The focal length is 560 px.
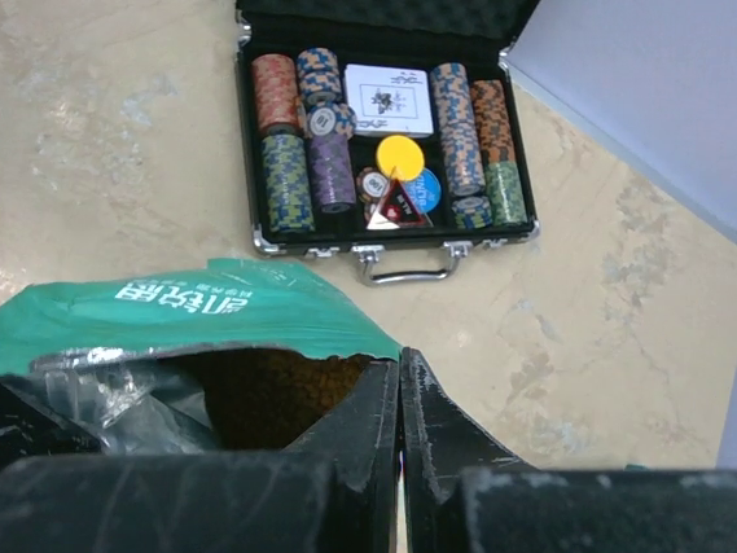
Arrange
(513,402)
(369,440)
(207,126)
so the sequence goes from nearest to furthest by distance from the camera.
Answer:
(369,440) → (207,126) → (513,402)

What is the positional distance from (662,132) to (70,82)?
0.649 meters

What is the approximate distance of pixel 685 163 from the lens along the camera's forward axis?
703 mm

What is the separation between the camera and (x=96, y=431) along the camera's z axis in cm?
19.9

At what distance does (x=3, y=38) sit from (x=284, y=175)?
0.262m

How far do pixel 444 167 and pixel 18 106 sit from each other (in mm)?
387

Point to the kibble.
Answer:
(266,391)

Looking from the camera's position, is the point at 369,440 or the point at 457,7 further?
the point at 457,7

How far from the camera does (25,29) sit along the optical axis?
20.01 inches

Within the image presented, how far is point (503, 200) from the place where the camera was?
582mm

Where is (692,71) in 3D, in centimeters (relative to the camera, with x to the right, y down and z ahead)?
(35.4, -22.4, 59.4)

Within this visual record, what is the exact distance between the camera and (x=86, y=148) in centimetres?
50.3

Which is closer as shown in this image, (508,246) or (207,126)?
(207,126)

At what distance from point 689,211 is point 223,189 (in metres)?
0.600

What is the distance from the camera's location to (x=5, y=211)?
0.473 metres

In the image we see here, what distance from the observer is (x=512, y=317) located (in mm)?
605

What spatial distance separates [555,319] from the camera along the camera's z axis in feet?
2.043

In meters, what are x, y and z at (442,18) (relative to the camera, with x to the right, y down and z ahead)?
(0.077, -0.266, 0.583)

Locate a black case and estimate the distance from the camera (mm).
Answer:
(384, 130), 573 mm
